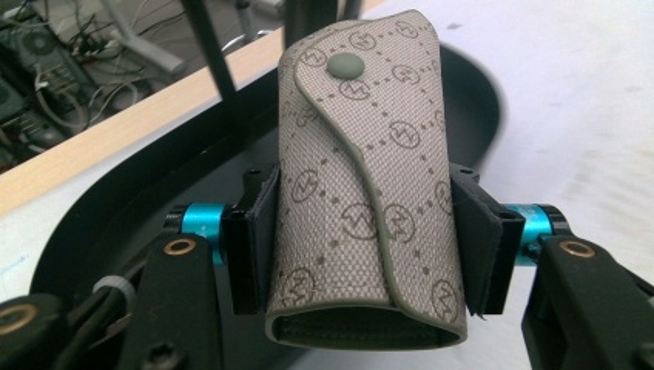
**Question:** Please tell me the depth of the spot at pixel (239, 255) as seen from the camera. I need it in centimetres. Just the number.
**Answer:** 8.0

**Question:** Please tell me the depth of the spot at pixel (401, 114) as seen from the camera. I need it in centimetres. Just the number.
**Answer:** 9.5

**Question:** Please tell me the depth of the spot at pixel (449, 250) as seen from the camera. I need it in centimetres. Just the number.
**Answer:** 8.7

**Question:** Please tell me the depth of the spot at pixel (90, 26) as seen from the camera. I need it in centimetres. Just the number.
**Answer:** 151.1

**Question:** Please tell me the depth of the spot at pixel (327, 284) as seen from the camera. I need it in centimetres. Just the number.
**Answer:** 7.8

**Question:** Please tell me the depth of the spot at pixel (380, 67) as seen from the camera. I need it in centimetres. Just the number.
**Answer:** 10.2

